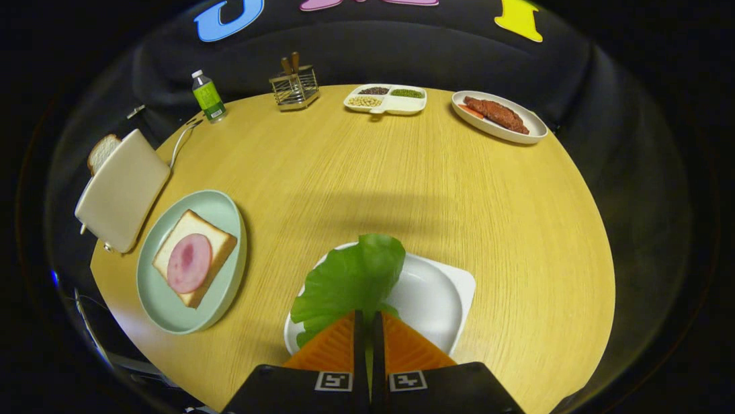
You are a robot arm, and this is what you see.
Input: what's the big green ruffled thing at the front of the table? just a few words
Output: a lettuce leaf
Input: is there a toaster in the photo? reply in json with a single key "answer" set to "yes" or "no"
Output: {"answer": "yes"}
Input: Check whether the distance from the camera to the round pink ham slice located at <188, 263> is below 0.072m.
Output: No
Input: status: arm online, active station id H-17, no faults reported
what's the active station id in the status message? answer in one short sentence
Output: the active station id is H-17.
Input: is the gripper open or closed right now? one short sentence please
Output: the gripper is closed, pinching the leafy green.
